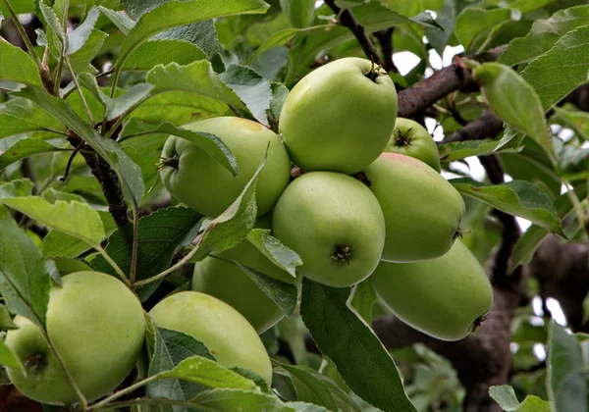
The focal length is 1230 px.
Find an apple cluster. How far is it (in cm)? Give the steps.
Pixel: (338, 204)
Endpoints: (187, 128), (491, 289)
Size in pixels = √((491 − 187)² + (289 − 128)²) = 344 px
Actual size ≈ 19.3 cm
Depth = focal length × actual size ÷ size in pixels = 1230 × 19.3 ÷ 344 = 69.0 cm
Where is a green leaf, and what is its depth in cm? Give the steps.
Pixel: (93, 140)
Endpoints: (26, 87), (144, 189)
Size in pixels = √((144 − 26)² + (189 − 87)²) = 156 px
Actual size ≈ 8.3 cm
Depth = focal length × actual size ÷ size in pixels = 1230 × 8.3 ÷ 156 = 65.4 cm
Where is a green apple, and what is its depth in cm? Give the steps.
Pixel: (80, 339)
Endpoints: (21, 391), (132, 292)
Size in pixels = √((132 − 21)² + (391 − 292)²) = 149 px
Actual size ≈ 7.3 cm
Depth = focal length × actual size ÷ size in pixels = 1230 × 7.3 ÷ 149 = 60.3 cm
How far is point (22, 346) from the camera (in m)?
0.601
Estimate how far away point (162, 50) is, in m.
0.735
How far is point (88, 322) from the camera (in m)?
0.595
